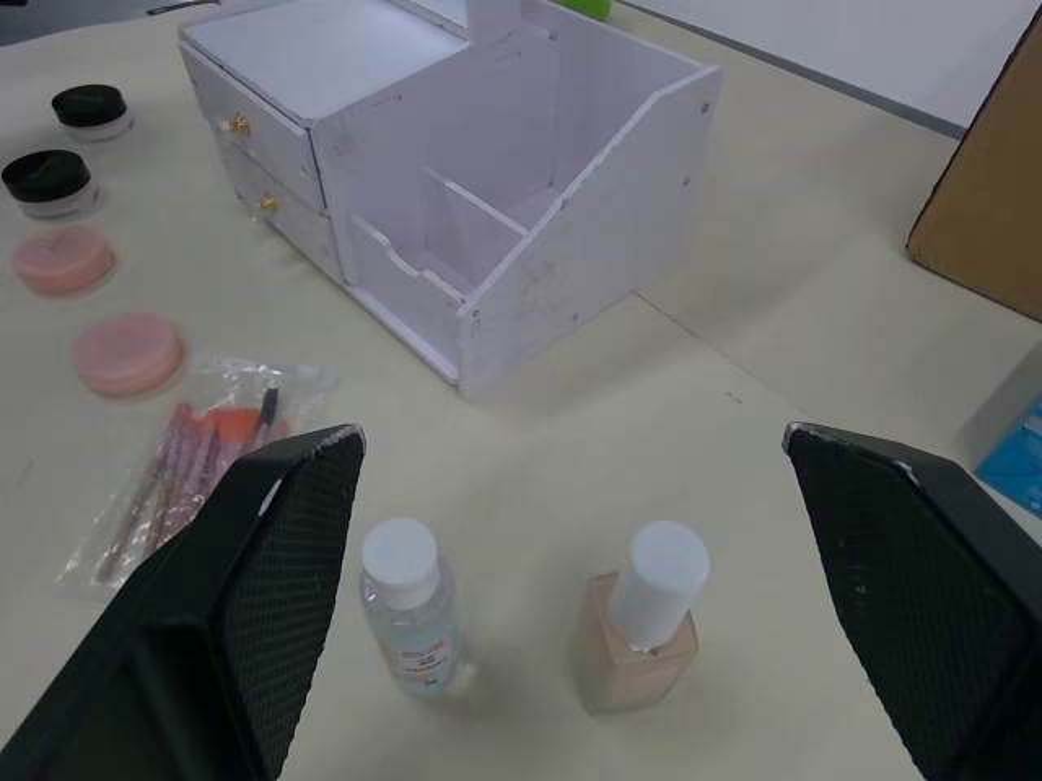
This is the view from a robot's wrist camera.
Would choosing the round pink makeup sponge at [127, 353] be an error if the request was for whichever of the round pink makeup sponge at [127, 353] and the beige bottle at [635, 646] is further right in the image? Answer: yes
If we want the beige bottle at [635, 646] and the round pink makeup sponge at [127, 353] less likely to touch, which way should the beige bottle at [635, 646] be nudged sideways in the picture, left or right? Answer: right
